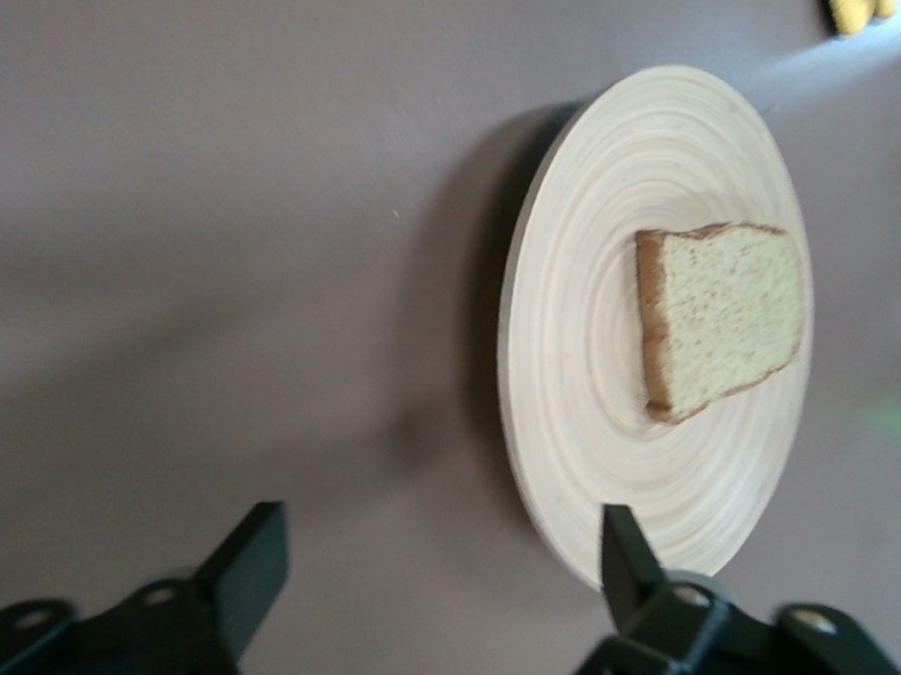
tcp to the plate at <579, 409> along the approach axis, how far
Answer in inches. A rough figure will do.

About 6 in.

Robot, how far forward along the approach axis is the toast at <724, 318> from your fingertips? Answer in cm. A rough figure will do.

21 cm more.

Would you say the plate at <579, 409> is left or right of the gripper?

Right, as far as I can tell.

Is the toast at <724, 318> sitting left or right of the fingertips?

Right!

